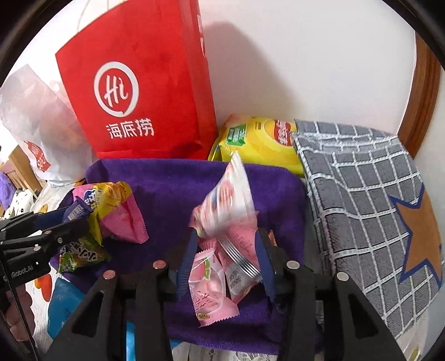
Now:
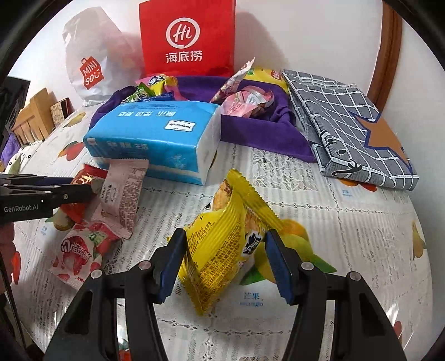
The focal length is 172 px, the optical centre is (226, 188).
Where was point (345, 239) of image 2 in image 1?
out of view
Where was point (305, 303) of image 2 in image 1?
on the gripper
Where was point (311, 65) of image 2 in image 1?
[332, 100]
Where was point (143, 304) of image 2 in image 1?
on the gripper
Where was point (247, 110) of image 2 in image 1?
[226, 313]
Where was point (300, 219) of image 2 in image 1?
out of view
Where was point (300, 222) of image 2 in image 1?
out of view
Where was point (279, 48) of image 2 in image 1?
[283, 78]
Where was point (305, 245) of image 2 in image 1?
out of view
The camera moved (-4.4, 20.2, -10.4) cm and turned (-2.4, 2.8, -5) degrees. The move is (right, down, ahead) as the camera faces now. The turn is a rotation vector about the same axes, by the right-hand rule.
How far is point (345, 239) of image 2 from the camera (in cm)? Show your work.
In image 1: out of view, so can't triangulate
Depth by eye ≈ 13.8 cm
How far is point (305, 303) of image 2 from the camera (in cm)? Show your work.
In image 1: it moves with the camera, so can't triangulate
Depth by eye ≈ 4.9 cm
